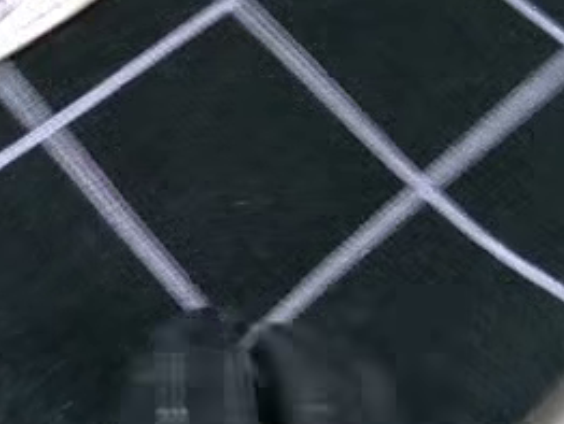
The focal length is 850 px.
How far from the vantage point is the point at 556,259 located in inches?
4.76

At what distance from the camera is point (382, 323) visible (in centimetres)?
11.3

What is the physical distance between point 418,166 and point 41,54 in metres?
0.06

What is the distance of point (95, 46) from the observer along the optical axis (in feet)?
0.42

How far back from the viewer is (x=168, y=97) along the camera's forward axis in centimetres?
12.6

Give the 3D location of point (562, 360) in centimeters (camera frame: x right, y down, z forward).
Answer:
(3.6, 1.9, 11.4)

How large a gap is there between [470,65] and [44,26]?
0.07 m

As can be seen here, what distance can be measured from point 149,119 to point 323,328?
0.130 ft

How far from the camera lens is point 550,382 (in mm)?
112

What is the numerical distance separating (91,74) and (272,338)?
0.06m

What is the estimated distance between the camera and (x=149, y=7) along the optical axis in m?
0.13

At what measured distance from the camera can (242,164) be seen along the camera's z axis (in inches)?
4.81

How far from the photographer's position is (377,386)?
0.252 ft

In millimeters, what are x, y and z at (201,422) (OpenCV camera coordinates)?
(-6, 17, 67)

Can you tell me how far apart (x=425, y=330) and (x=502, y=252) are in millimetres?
17

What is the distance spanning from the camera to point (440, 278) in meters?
0.12

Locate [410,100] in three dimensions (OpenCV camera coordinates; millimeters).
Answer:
(19, -17, 131)
